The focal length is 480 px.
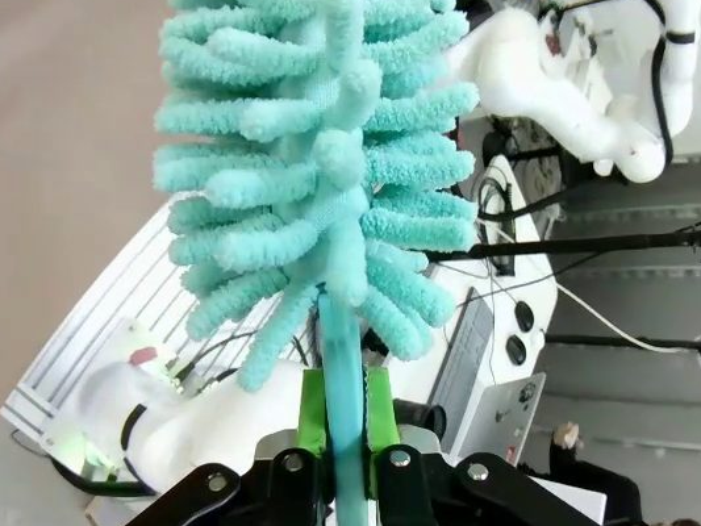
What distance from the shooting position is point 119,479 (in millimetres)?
555

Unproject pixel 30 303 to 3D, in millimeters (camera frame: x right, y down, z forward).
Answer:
(-343, 40, 431)

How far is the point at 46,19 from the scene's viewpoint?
432 mm

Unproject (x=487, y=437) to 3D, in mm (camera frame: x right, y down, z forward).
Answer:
(314, 397, 1014)

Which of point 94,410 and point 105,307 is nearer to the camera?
point 94,410

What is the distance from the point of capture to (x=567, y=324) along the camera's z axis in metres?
2.793

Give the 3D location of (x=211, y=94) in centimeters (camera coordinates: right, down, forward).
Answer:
(-3.2, -3.9, 10.3)

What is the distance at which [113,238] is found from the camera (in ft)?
1.659

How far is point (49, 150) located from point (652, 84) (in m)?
0.925

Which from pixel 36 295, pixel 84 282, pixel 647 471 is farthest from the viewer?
pixel 647 471

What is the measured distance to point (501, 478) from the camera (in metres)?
0.096

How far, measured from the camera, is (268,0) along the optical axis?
0.093 meters

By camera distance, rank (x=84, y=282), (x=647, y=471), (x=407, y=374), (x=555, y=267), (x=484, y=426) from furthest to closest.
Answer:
(x=555, y=267) → (x=647, y=471) → (x=484, y=426) → (x=407, y=374) → (x=84, y=282)

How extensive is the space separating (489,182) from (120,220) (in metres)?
0.953

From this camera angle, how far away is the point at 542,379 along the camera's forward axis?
0.977m

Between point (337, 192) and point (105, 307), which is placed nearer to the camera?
point (337, 192)

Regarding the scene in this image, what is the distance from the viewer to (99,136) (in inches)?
19.38

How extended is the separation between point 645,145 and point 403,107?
90.6 cm

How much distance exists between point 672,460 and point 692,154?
2.723 metres

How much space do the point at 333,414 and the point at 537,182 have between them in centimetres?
330.6

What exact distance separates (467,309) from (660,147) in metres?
0.566

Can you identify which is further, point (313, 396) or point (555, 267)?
point (555, 267)

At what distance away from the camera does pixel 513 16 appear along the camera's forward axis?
796mm
